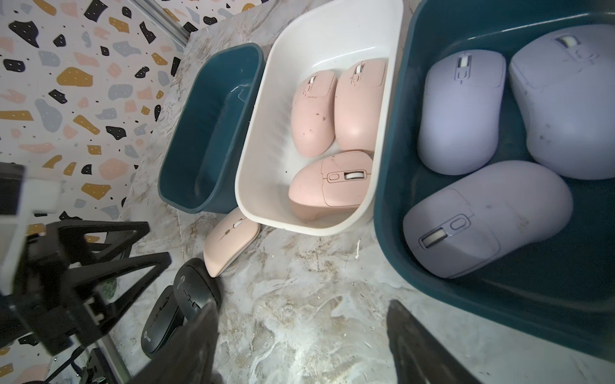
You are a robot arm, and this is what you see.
Sideways, where's the black mouse @ 195,287 compared to the fingertips, in cm? Round it.
=> Left by 15 cm
Does the end effector need a leftward or rightward shift to align with the blue bin @ 203,154?
=> Left
In this wrist-cam shot, is the teal bin @ 545,291 right of the fingers?
=> Yes
